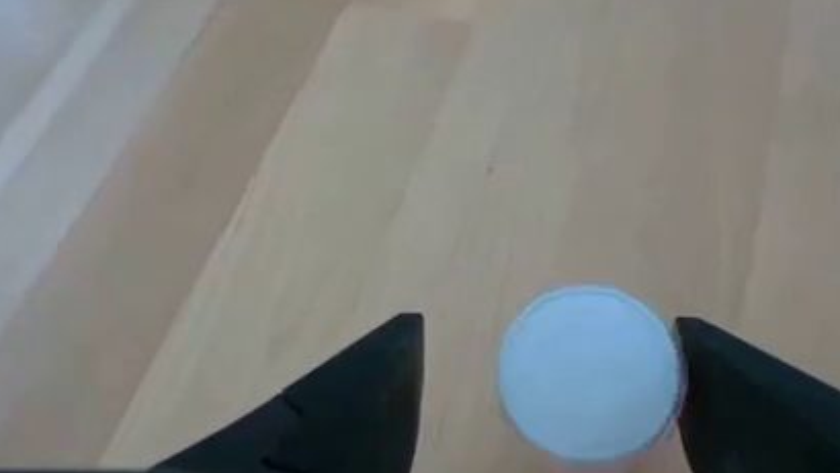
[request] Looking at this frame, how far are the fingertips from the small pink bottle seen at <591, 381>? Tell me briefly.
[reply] Right now, the small pink bottle seen at <591, 381> is 1.4 cm from the gripper tips.
